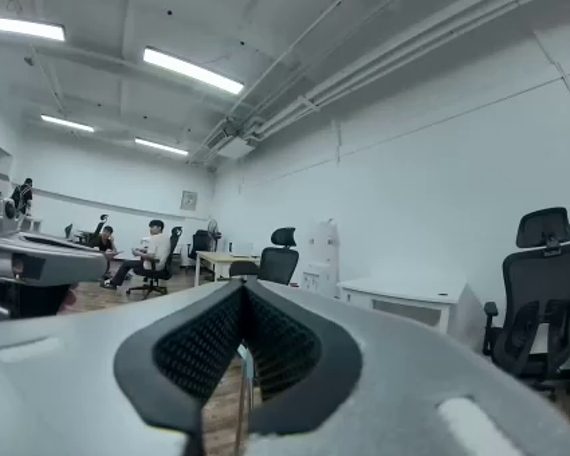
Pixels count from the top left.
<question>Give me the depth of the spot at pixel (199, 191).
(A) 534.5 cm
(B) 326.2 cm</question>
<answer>(A) 534.5 cm</answer>
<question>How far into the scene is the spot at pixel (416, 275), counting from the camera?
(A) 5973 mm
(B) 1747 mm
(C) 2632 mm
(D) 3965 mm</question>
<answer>(B) 1747 mm</answer>
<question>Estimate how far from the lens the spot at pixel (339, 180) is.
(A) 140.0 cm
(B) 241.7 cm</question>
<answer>(B) 241.7 cm</answer>
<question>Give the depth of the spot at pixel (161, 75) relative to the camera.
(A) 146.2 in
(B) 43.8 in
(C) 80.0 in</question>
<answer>(C) 80.0 in</answer>
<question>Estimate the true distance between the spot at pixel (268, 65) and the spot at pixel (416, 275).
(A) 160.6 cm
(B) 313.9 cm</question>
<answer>(B) 313.9 cm</answer>
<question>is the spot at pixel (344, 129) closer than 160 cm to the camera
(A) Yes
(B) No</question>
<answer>(B) No</answer>
